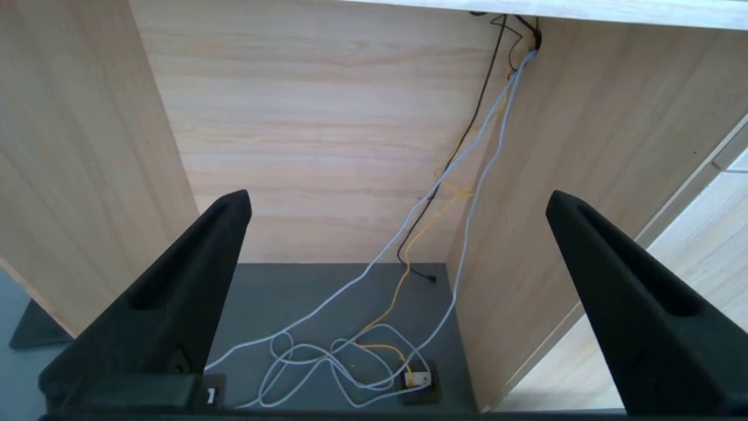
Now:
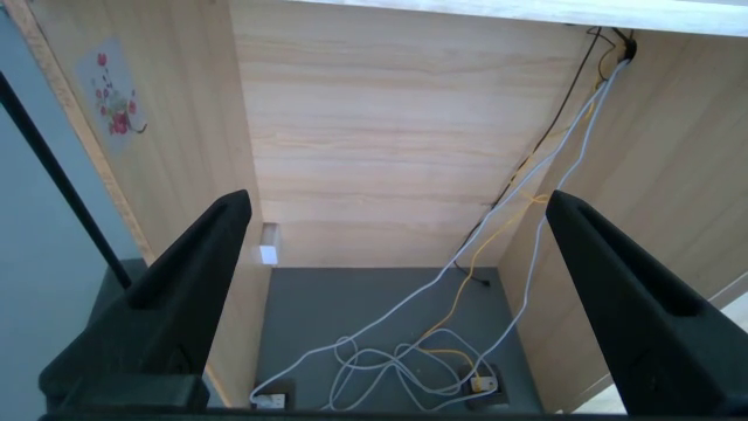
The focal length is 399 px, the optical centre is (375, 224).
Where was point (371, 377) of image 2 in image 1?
[302, 372]
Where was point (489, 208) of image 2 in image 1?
[421, 202]
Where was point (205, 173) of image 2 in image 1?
[78, 159]
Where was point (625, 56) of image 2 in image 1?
[535, 47]
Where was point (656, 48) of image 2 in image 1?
[555, 38]
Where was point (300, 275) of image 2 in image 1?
[245, 270]
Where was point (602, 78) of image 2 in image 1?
[513, 69]
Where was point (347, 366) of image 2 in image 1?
[280, 361]
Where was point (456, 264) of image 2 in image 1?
[400, 260]
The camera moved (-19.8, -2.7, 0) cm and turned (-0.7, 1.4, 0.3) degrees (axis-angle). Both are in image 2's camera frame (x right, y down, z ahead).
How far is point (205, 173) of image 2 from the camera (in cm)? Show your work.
Same point in image 1: (78, 159)
Lens distortion: small
Without the rotation = (78, 159) rotated by (0.7, -1.4, -0.3) degrees = (62, 154)
Disparity in x = 62 - 205 = -143 px
Pixels from centre = 62 - 375 = -313 px
Depth = (focal length × move right - pixels from centre × move ahead) / disparity = (399 × (-19.8) - (-313) × 0) / (-143) = (-7900.2 - 0) / (-143) = -7900.2 / (-143) = 55.2 cm
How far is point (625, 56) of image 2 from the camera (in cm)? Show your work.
Same point in image 1: (535, 47)
Lens distortion: small
Without the rotation = (535, 47) rotated by (0.7, -1.4, -0.3) degrees = (524, 42)
Disparity in x = 524 - 625 = -101 px
Pixels from centre = 524 - 375 = 149 px
Depth = (focal length × move right - pixels from centre × move ahead) / disparity = (399 × (-19.8) - 149 × 0) / (-101) = (-7900.2 - 0) / (-101) = -7900.2 / (-101) = 78.2 cm
